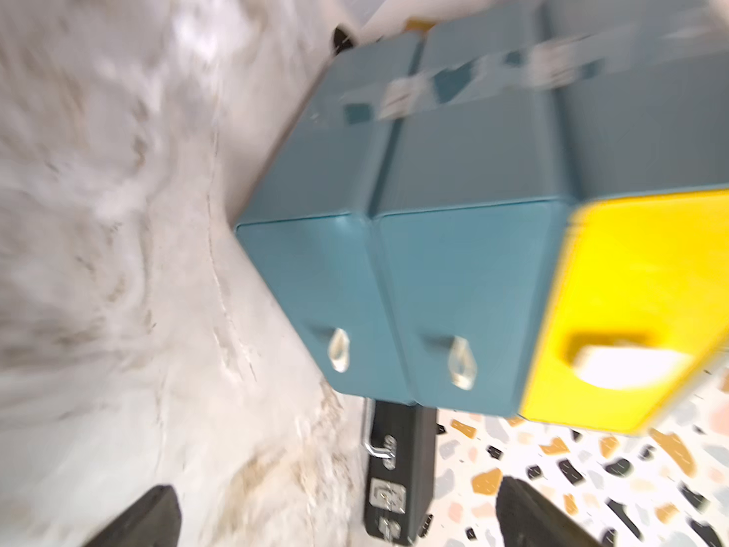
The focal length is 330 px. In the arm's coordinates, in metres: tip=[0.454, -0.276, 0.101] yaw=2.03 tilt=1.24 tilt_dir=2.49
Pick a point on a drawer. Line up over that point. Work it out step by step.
Drawer: at (460, 289)
Spot straight below the gripper: (131, 451)
Gap right in the image ≈ 0.070 m
Gap up in the image ≈ 0.057 m
Image right, in the arm's axes = (cos(yaw), sin(yaw)) = (cos(2.03), sin(2.03)) = (-0.443, 0.896)
Image up, in the arm's axes = (-sin(yaw), cos(yaw)) = (-0.896, -0.443)
Move = gap right * image right + gap up * image up = 0.070 * (-0.443, 0.896) + 0.057 * (-0.896, -0.443) = (-0.082, 0.037) m
Target = tip + move = (0.454, -0.276) + (-0.082, 0.037) = (0.372, -0.239) m
Distance to move = sqrt((-0.082)^2 + 0.037^2) = 0.090 m
Already lined up (within 0.02 m)? 0.090 >= 0.02, so no
